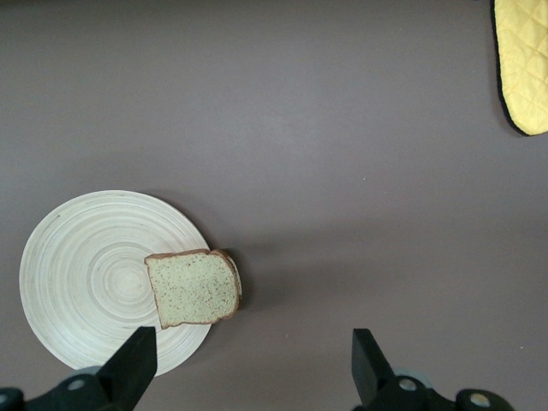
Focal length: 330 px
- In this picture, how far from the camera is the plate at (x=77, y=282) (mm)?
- 522 mm
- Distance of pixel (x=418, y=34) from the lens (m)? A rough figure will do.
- 0.49 m
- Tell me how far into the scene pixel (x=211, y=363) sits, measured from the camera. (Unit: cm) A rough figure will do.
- 55 cm
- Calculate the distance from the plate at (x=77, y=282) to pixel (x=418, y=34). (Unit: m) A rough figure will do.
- 0.65 m
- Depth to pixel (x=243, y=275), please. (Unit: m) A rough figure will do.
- 0.53 m
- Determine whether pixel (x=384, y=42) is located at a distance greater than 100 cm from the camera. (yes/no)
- No
